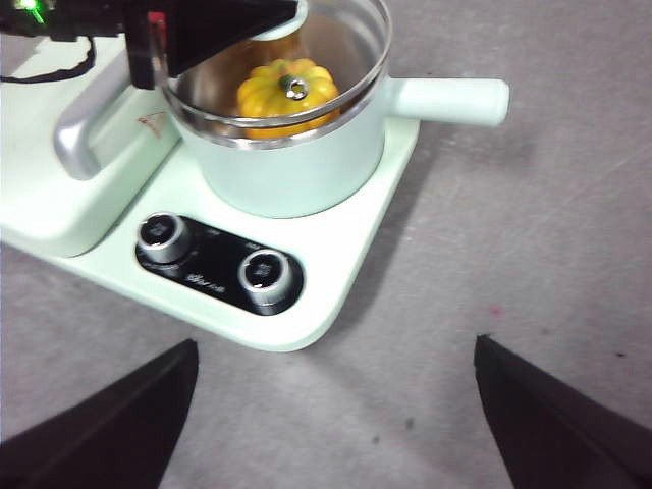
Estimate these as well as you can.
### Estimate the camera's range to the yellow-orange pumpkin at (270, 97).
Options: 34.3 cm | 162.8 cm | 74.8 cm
34.3 cm

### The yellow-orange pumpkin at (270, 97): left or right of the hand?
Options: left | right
left

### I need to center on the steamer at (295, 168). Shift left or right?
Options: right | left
left

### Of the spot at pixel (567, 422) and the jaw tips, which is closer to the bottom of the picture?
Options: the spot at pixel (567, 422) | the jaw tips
the spot at pixel (567, 422)

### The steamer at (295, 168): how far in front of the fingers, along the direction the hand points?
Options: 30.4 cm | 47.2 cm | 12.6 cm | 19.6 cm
19.6 cm

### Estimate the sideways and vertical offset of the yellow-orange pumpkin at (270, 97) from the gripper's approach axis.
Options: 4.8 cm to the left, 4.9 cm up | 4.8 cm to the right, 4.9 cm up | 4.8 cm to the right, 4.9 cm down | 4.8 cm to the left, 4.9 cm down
4.8 cm to the left, 4.9 cm up

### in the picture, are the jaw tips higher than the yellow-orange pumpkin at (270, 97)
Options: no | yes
no

